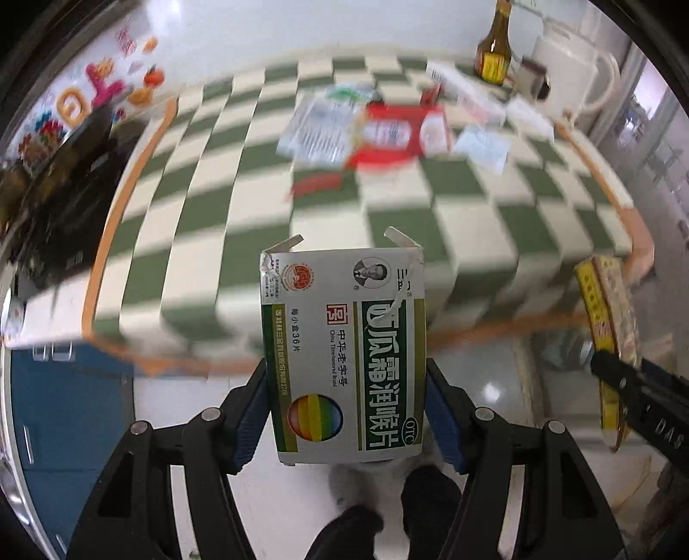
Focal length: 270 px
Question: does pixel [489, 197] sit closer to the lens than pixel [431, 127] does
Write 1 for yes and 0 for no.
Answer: 1

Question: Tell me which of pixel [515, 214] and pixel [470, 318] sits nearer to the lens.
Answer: Pixel [515, 214].

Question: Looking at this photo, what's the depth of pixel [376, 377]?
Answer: I'd estimate 9.9 cm.

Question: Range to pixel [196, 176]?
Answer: Roughly 30.4 cm.

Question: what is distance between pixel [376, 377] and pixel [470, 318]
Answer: The distance is about 27.8 cm.

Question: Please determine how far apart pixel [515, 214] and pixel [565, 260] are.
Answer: Looks like 8.8 cm.

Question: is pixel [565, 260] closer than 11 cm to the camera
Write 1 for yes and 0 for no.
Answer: 0

